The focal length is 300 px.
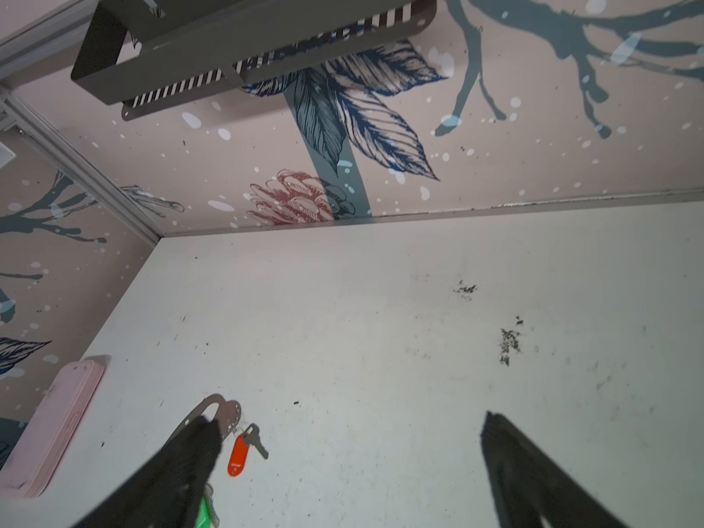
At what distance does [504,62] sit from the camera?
0.38 m

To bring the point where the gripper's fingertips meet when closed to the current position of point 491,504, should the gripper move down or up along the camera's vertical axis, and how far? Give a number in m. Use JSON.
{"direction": "down", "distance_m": 0.185}

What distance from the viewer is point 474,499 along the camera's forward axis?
1.046ft

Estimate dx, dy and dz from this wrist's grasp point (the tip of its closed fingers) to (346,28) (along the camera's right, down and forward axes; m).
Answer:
(-0.003, -0.252, 0.174)

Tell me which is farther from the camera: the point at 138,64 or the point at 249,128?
the point at 249,128

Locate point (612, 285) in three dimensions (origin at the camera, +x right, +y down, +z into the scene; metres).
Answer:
(0.344, 0.027, 0.395)

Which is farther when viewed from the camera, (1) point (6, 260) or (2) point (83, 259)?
(2) point (83, 259)

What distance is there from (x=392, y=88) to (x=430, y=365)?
0.38 meters

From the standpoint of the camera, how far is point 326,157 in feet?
1.82

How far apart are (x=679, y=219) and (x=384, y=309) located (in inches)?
16.85

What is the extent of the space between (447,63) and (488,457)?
44.4cm

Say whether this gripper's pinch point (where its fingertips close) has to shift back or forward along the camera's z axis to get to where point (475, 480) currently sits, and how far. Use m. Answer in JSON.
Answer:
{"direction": "forward", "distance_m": 0.233}

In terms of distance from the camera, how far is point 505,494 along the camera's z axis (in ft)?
0.27

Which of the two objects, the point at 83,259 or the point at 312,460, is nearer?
the point at 312,460

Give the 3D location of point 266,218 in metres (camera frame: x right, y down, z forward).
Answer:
(-0.206, -0.102, 0.714)

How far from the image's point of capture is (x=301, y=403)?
1.424 feet

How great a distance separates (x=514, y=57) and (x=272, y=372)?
53.9cm

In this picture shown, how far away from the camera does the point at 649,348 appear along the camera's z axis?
346mm

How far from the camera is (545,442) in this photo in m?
0.33

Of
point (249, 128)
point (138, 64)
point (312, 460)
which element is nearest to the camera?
point (138, 64)

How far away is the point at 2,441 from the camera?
57.4 centimetres

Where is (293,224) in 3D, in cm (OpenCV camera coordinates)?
(-13.9, -8.8, 69.9)

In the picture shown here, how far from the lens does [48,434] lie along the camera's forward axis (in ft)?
1.67

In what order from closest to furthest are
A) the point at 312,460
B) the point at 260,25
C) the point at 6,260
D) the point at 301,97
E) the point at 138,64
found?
the point at 260,25
the point at 138,64
the point at 312,460
the point at 301,97
the point at 6,260

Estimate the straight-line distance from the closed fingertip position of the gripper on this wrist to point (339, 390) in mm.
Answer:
354

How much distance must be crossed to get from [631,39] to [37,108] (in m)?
0.99

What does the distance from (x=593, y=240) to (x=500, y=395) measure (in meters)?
0.26
